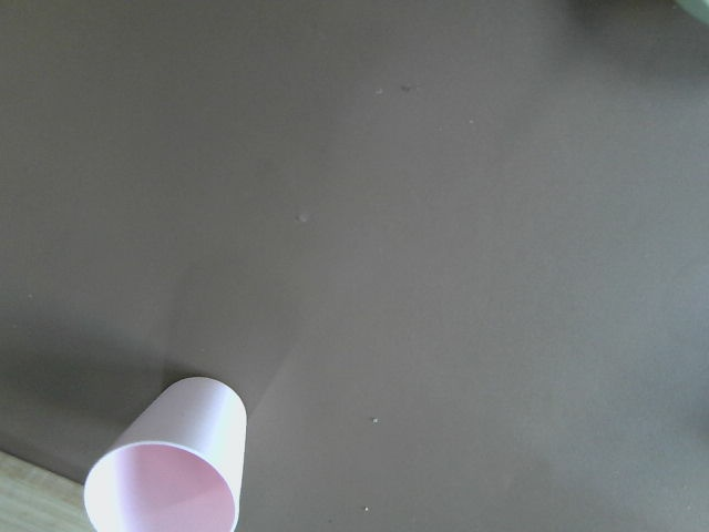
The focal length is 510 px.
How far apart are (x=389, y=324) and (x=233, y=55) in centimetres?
17.9

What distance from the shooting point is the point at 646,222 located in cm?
30.7

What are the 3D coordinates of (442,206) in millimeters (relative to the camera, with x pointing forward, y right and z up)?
(301, 51, 34)

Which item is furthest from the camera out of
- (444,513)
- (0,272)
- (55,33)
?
(444,513)

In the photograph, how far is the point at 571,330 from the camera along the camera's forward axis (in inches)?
12.87

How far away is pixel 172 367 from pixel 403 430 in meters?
0.157

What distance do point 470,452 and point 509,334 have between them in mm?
90

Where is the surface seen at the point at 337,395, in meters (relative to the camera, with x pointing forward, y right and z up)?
(0.336, -0.012, -0.086)

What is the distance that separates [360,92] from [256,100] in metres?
0.057

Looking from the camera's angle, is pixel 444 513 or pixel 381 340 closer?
pixel 381 340

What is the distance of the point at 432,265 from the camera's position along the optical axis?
1.023 feet

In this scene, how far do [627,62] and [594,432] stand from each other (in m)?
0.237

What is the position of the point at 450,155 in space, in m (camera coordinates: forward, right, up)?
(0.293, 0.054, 0.062)

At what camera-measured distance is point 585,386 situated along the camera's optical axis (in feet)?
1.112

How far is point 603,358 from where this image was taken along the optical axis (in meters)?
0.333

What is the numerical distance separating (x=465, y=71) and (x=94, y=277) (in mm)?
247

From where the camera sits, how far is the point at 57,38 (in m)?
0.270

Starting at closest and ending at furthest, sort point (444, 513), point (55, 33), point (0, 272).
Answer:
point (55, 33) < point (0, 272) < point (444, 513)

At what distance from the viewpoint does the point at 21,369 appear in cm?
32.5

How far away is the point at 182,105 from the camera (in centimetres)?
28.1

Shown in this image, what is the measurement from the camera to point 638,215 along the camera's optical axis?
0.306 metres

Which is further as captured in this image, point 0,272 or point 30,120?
point 0,272
